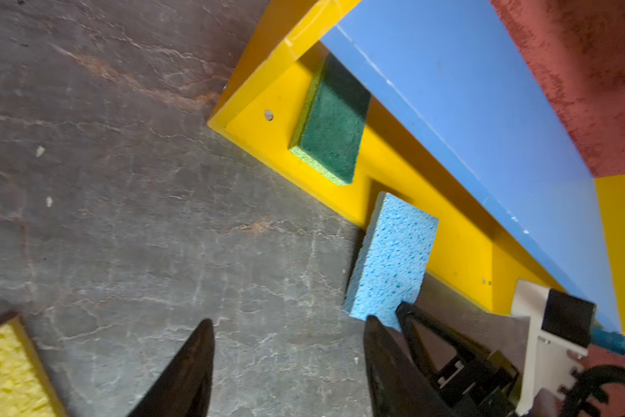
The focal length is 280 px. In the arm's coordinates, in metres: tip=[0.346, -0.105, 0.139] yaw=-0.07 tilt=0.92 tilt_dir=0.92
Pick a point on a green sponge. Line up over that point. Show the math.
Green sponge: pixel (333, 131)
Where the gripper would land: (180, 294)
Offset right in the image ~ 0.125 m
Offset up in the image ~ 0.134 m
Image right, in the arm's axes = (cos(yaw), sin(yaw)) = (cos(-0.07), sin(-0.07)) = (0.998, -0.070)
Image up, in the arm's axes = (-sin(yaw), cos(yaw)) = (0.070, 0.998)
Move = offset right * image right + offset up * image up = 0.125 * (0.998, -0.070) + 0.134 * (0.070, 0.998) = (0.134, 0.125) m
Target = tip + move = (0.346, -0.105) + (0.134, 0.125) = (0.480, 0.020) m
Length of the move = sqrt(0.134**2 + 0.125**2) = 0.183 m
Lined up already (within 0.02 m)? 0.183 >= 0.02, so no
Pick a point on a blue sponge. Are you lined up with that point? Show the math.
Blue sponge: pixel (392, 258)
Where the gripper would land: (180, 294)
Offset right in the image ~ 0.199 m
Offset up in the image ~ 0.020 m
Image right, in the arm's axes = (cos(yaw), sin(yaw)) = (cos(-0.07), sin(-0.07)) = (0.998, -0.070)
Image up, in the arm's axes = (-sin(yaw), cos(yaw)) = (0.070, 0.998)
Move = offset right * image right + offset up * image up = 0.199 * (0.998, -0.070) + 0.020 * (0.070, 0.998) = (0.200, 0.006) m
Target = tip + move = (0.346, -0.105) + (0.200, 0.006) = (0.546, -0.099) m
Length of the move = sqrt(0.200**2 + 0.006**2) = 0.200 m
Lined up (within 0.02 m)? 0.200 >= 0.02, so no
